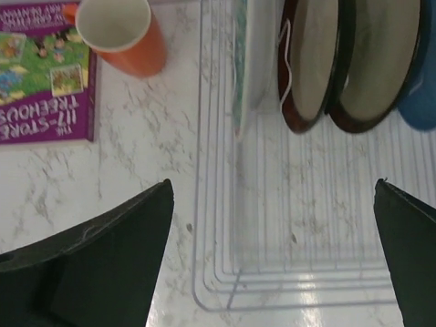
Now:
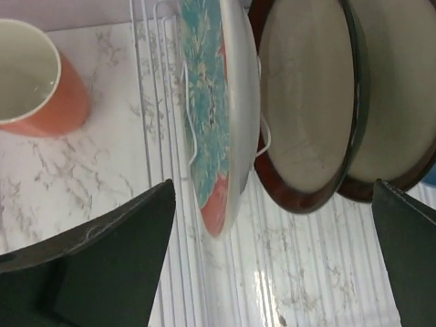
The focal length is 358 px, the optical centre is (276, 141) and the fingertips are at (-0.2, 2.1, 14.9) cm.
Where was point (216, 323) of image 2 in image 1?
[240, 231]
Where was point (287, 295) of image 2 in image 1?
[299, 218]
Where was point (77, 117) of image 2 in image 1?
[157, 65]
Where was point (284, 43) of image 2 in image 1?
[306, 13]
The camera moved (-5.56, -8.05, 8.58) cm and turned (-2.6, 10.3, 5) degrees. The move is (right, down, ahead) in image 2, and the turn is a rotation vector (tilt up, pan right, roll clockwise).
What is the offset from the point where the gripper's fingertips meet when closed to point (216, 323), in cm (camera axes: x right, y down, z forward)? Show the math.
In image 1: (240, 231)
Lens distortion: small
Corrected for the turn = (240, 231) rotated by (2.6, -10.3, -5) degrees = (181, 222)
Shift in y = 222 - 323 = -101 px
Pixels from centre = 222 - 141 = 81 px
Depth = (focal length · move down - pixels from centre · move ahead) / shift = (358 · (-8.05) - 81 · 8.58) / (-101) = (-2881.9 - 694.98) / (-101) = -3576.88 / (-101) = 35.4 cm
Right of the camera ≈ -6.0 cm
Down from the camera ≈ 18.3 cm
From the fingertips = (right, down, depth) - fingertips = (-6.0, 18.3, 35.4) - (-0.2, 2.1, 14.9) = (-5.8, 16.2, 20.5) cm
Would the fingertips close on that exact spot? no
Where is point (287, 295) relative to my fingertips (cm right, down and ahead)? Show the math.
In image 1: (299, 218)
Lens distortion: small
Corrected for the turn = (299, 218) rotated by (2.6, -10.3, -5) degrees = (240, 202)
Shift in y = 202 - 295 = -93 px
Pixels from centre = 202 - 141 = 61 px
Depth = (focal length · move down - pixels from centre · move ahead) / shift = (358 · (-8.05) - 61 · 8.58) / (-93) = (-2881.9 - 523.38) / (-93) = -3405.28 / (-93) = 36.6 cm
Right of the camera ≈ 1.2 cm
Down from the camera ≈ 15.9 cm
From the fingertips = (right, down, depth) - fingertips = (1.2, 15.9, 36.6) - (-0.2, 2.1, 14.9) = (1.4, 13.8, 21.7) cm
Would the fingertips close on that exact spot? no
